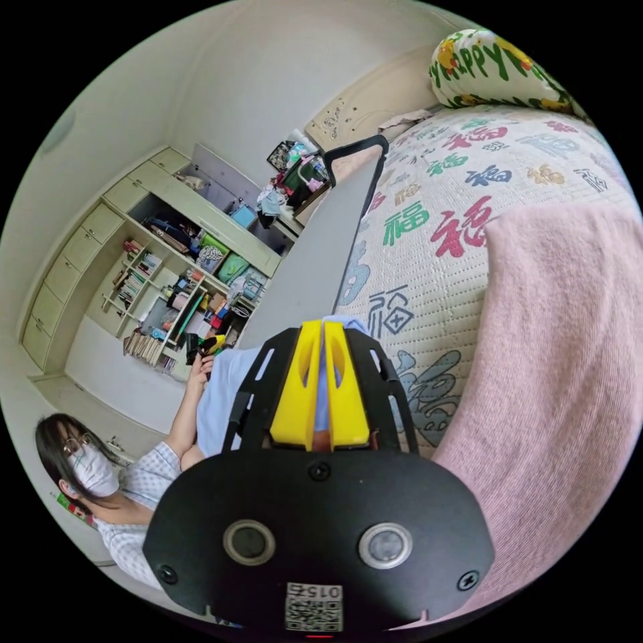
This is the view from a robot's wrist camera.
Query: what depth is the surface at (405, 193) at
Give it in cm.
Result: 39.3 cm
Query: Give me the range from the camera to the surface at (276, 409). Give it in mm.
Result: 67 mm
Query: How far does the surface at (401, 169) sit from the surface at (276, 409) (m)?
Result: 0.824 m
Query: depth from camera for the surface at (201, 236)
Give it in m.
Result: 2.274 m
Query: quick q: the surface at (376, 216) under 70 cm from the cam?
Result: Yes
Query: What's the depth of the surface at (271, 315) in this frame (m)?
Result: 0.551 m
